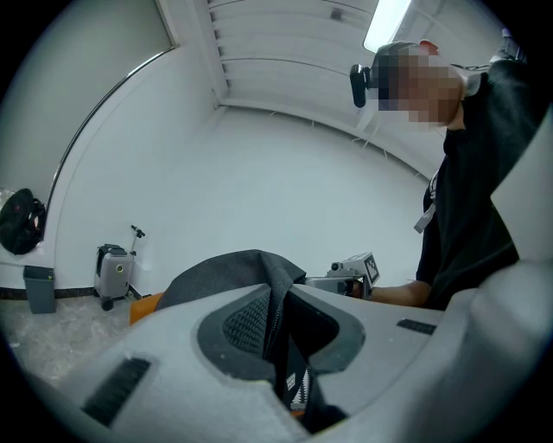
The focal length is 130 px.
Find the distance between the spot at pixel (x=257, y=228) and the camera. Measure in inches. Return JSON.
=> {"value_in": 45.4}
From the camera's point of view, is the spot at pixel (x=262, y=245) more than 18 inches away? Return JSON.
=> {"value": true}
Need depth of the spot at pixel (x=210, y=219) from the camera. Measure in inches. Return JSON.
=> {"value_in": 45.6}
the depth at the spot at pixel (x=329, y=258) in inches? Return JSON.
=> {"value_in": 43.3}
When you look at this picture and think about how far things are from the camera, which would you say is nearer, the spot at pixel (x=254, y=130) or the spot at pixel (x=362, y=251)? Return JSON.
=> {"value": "spot at pixel (x=362, y=251)"}
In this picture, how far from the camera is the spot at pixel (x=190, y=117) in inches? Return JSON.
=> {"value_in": 44.0}
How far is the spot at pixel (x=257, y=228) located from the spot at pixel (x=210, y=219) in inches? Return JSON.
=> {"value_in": 18.4}
